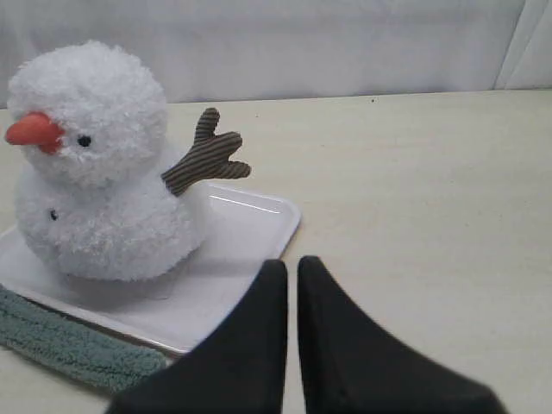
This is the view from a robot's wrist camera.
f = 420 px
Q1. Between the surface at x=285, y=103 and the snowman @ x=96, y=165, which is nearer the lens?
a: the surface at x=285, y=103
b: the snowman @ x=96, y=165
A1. b: the snowman @ x=96, y=165

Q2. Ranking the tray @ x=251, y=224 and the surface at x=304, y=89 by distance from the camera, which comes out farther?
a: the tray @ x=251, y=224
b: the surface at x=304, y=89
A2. b: the surface at x=304, y=89

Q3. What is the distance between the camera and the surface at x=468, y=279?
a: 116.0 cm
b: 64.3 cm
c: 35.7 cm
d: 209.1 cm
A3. c: 35.7 cm

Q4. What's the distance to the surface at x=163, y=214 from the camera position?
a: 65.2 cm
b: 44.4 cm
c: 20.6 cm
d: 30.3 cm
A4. d: 30.3 cm

